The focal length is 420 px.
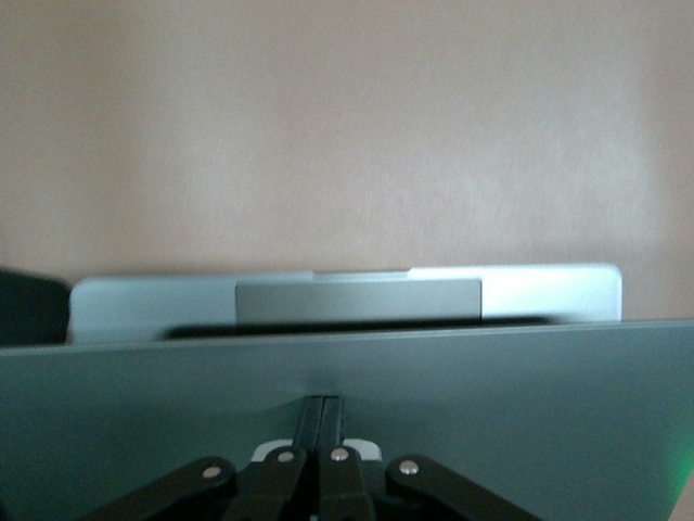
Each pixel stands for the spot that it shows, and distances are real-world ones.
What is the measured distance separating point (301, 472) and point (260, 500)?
22 millimetres

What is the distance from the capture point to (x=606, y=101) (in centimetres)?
24.2

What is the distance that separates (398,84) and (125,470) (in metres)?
0.225

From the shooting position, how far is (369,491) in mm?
103

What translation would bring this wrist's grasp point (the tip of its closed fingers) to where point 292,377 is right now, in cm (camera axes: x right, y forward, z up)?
(-1.1, -0.8, 2.1)

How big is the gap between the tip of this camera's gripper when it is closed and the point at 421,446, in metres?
0.040

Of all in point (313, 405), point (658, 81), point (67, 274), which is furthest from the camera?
point (658, 81)

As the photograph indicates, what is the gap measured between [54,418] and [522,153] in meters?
0.256

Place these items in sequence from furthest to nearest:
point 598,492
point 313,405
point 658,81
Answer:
point 658,81
point 598,492
point 313,405

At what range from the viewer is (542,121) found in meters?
0.239

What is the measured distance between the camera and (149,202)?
22.4 cm

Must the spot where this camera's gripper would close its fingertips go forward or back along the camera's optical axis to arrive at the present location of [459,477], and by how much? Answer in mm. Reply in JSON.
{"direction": "back", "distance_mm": 59}

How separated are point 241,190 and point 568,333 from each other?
0.562ft

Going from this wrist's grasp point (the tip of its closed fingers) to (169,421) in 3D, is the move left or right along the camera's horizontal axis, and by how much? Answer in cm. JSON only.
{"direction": "left", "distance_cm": 5.8}

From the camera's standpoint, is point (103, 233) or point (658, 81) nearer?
point (103, 233)

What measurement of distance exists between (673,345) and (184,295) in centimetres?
22.1

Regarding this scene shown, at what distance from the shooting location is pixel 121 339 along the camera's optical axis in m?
0.220

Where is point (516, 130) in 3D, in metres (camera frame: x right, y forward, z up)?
(0.095, 0.238, 0.077)

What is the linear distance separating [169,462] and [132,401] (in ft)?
0.098

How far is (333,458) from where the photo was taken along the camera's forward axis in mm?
116

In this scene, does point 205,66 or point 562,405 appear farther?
point 205,66

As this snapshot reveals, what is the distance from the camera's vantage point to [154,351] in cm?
15.2

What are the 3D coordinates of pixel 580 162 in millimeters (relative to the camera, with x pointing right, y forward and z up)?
(134, 242, 60)

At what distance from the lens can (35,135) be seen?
218 millimetres

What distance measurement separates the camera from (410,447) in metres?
0.166

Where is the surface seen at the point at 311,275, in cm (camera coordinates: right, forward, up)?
(-2.1, 23.1, -0.5)
